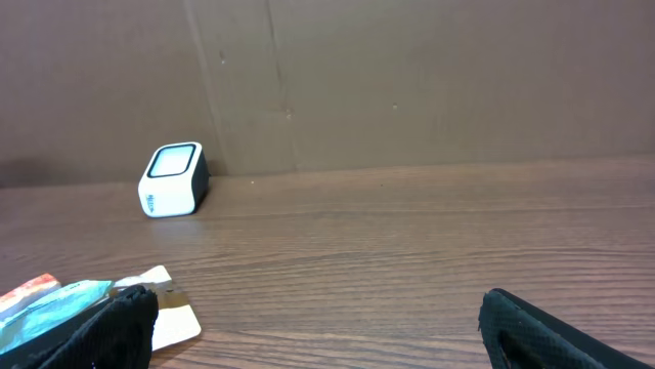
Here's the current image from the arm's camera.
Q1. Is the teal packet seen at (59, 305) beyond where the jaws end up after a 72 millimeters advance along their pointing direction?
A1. Yes

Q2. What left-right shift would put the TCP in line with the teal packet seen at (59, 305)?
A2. Left 9.9 inches

